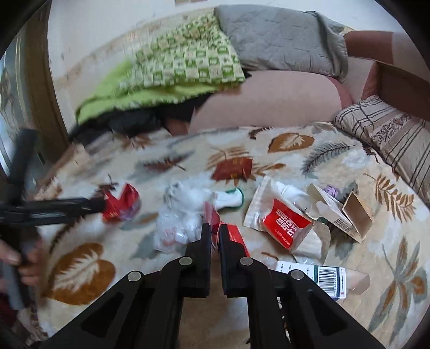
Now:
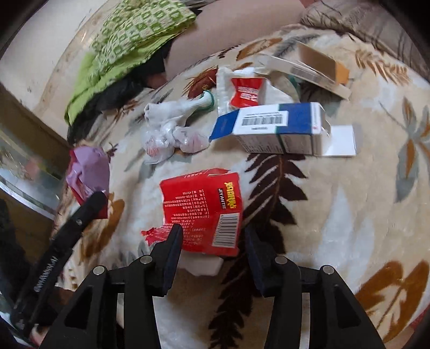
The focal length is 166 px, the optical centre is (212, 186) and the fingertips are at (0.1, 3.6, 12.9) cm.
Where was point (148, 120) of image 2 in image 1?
[170, 198]
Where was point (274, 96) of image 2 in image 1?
[310, 239]
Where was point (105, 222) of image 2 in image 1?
[86, 277]
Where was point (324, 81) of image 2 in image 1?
[352, 231]
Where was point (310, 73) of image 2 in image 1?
[346, 225]
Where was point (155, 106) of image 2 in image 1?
[185, 190]
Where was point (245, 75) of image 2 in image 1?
[291, 206]
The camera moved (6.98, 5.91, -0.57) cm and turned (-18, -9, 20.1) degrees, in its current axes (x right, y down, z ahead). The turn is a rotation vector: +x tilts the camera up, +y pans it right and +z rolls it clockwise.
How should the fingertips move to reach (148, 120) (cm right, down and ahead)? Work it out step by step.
Match in image 1: (170, 198)
Lens distortion: too large to triangulate
Estimated depth ≈ 21.3 cm
Right of the camera ≈ -9.1 cm
Down from the camera ≈ -9.4 cm
Offset = (right, down, depth) − fingertips = (-9.1, -9.4, 21.3) − (0.1, 3.6, 12.9) = (-9.2, -13.0, 8.4) cm
Between the fingers? no
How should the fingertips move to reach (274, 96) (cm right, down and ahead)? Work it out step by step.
Match in image 1: (310, 239)
Lens distortion: too large to triangulate
Estimated depth ≈ 13.7 cm
Right of the camera ≈ 6.1 cm
Down from the camera ≈ -8.8 cm
Offset = (right, down, depth) − fingertips = (6.1, -8.8, 13.7) − (0.1, 3.6, 12.9) = (6.0, -12.4, 0.8) cm
Between the fingers? no
